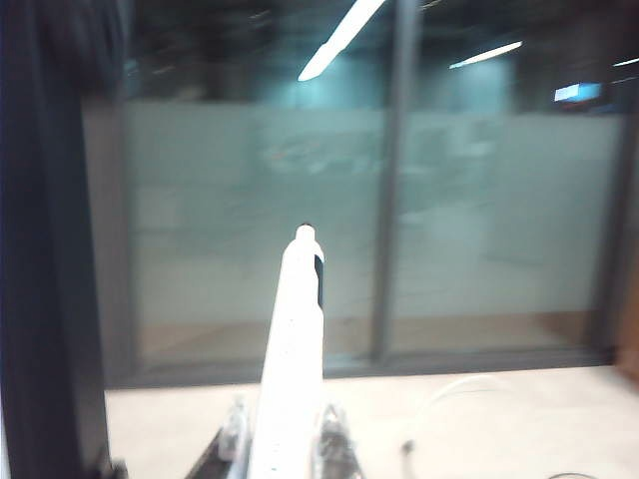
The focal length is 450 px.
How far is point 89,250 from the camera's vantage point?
21.2cm

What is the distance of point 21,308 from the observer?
0.186 m

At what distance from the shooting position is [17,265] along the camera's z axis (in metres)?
0.185

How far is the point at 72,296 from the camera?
0.198m

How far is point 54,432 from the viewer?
0.640 feet

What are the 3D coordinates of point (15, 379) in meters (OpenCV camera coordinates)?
(-0.129, 0.059, 0.189)

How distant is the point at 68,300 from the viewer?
0.642 feet

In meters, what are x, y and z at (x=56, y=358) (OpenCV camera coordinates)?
(-0.114, 0.051, 0.193)

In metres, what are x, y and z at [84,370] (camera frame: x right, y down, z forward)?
(-0.109, 0.060, 0.207)

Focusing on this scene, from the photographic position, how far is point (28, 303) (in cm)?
18.7

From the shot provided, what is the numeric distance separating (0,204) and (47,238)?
21 millimetres

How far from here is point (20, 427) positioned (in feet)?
0.628

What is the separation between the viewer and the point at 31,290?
18.7 centimetres

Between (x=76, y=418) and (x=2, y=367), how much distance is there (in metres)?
0.037
